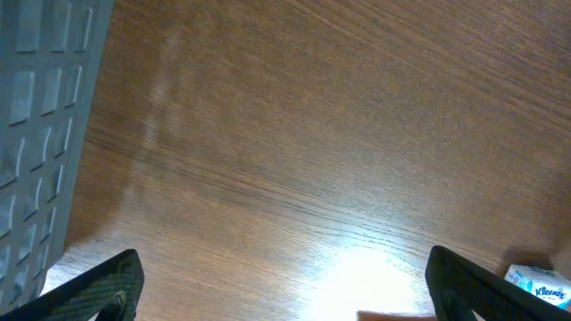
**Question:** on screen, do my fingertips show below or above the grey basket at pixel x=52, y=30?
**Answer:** Below

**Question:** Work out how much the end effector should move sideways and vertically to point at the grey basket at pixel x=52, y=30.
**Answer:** Left: 11.8 cm / up: 6.8 cm

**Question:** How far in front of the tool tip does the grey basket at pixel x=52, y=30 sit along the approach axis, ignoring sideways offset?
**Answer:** Approximately 8.8 cm

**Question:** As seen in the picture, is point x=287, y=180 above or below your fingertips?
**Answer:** Above

